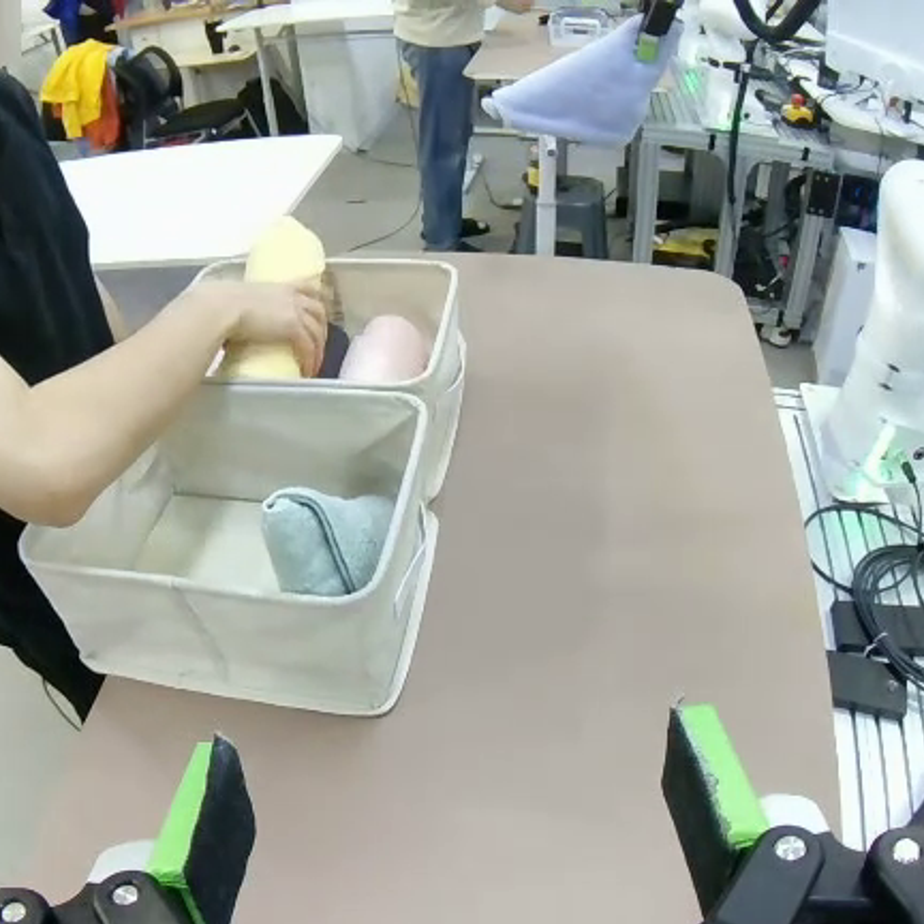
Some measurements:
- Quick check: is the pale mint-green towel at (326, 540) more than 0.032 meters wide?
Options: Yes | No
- Yes
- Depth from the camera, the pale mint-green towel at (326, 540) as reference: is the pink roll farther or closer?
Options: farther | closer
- farther
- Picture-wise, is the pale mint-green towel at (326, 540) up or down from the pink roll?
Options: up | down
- down
